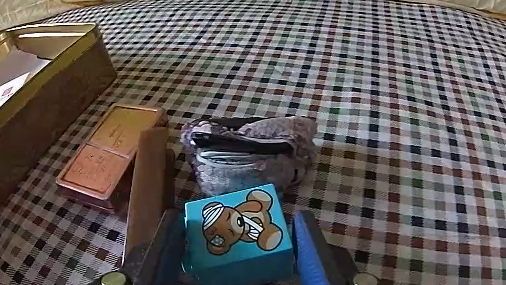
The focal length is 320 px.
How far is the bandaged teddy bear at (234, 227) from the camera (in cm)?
11.3
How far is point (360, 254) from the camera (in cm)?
13.4
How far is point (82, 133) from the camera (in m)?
0.22
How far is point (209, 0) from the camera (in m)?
0.38
